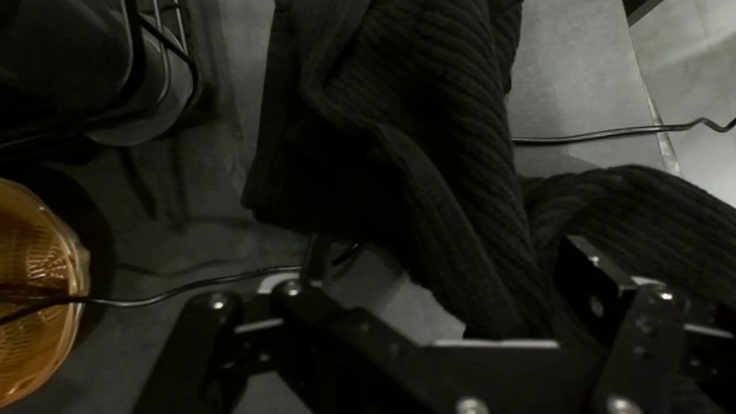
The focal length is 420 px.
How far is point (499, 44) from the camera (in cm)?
23.9
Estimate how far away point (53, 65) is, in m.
0.169
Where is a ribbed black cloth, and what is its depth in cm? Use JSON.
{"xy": [425, 87], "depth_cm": 19.4}
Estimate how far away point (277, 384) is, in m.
0.311
